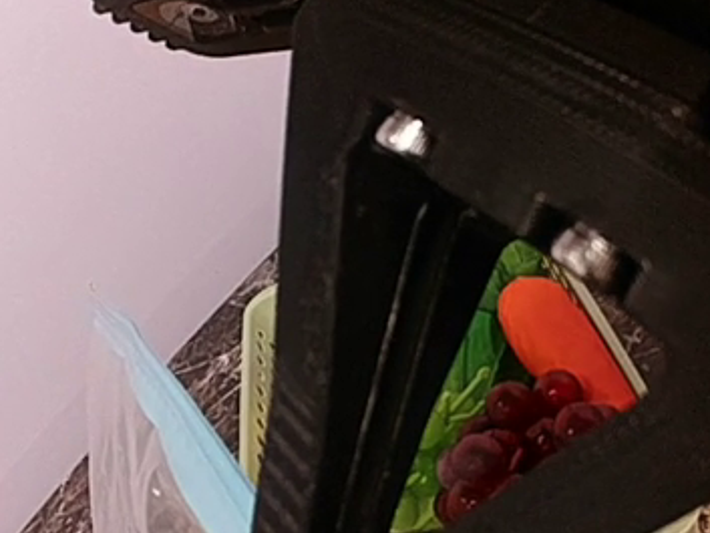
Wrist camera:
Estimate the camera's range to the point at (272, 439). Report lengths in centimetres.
roughly 7.7 centimeters

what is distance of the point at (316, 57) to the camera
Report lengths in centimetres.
roughly 6.7 centimeters

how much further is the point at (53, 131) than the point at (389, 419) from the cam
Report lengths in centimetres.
roughly 52.0 centimeters

